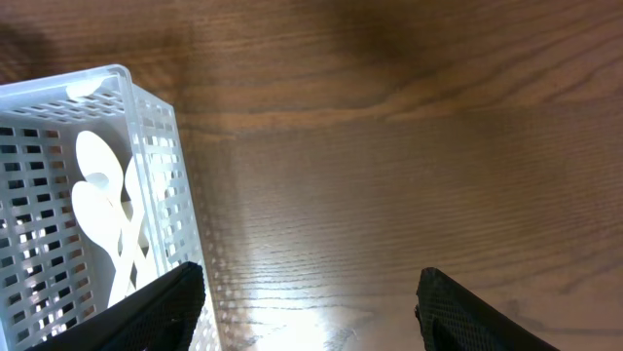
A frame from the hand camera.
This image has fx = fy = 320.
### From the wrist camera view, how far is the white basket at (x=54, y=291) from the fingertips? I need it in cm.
26.8

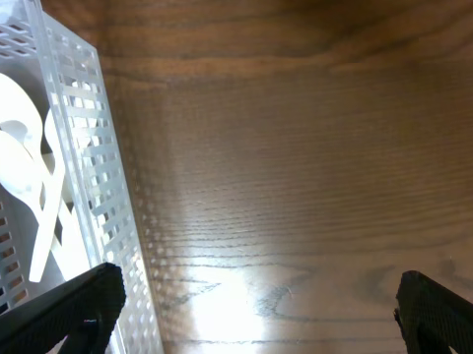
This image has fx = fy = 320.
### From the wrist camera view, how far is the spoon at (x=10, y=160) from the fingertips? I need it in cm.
26.8

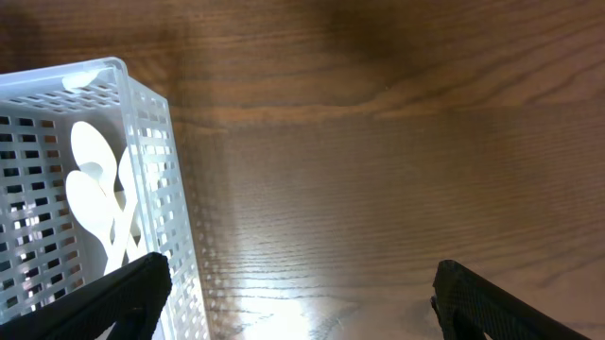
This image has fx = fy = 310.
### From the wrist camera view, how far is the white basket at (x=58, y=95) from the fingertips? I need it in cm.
25.1

